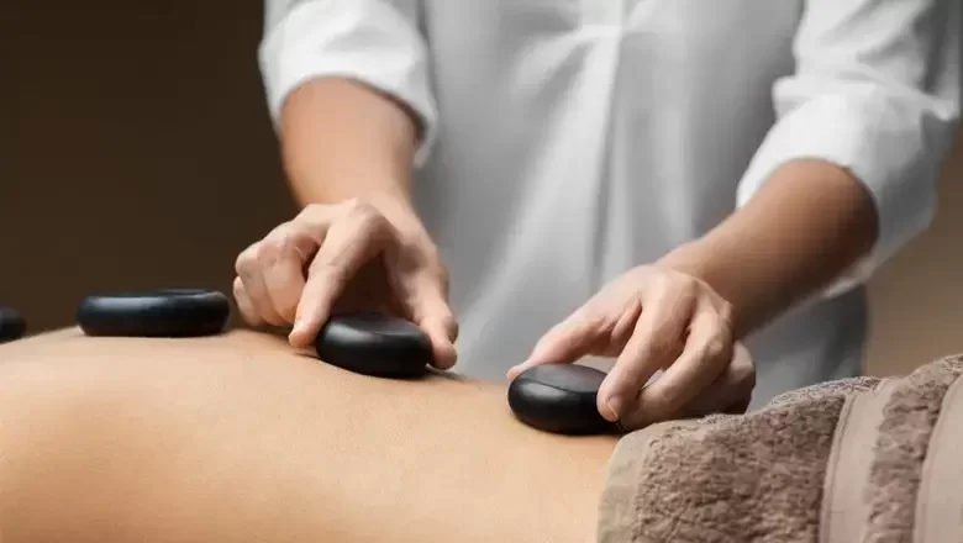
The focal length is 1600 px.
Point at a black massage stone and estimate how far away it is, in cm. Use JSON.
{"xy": [154, 314], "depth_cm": 80.7}
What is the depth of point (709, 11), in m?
1.178
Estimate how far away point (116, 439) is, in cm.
69.3
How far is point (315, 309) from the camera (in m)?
0.828
